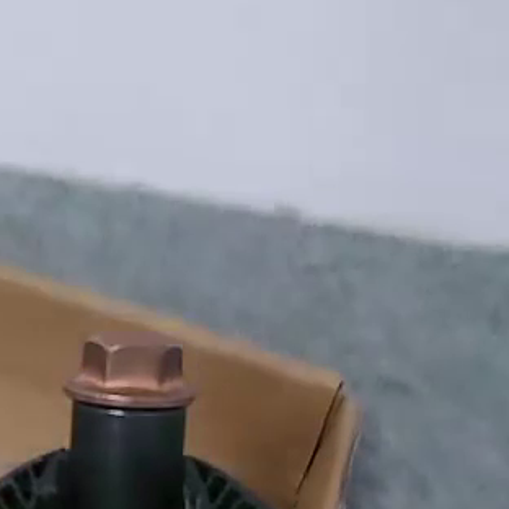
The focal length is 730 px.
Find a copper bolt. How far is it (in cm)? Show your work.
Location: (129, 367)
Endpoints: (80, 369), (181, 369)
Size in pixels = 181 - 80 = 101 px
Physical size ~ 1.6 cm
Depth = focal length * physical size / size in pixels = 730 * 1.6 / 101 = 11.6 cm
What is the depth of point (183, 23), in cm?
30.3
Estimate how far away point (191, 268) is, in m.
0.303
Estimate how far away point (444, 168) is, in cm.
32.4
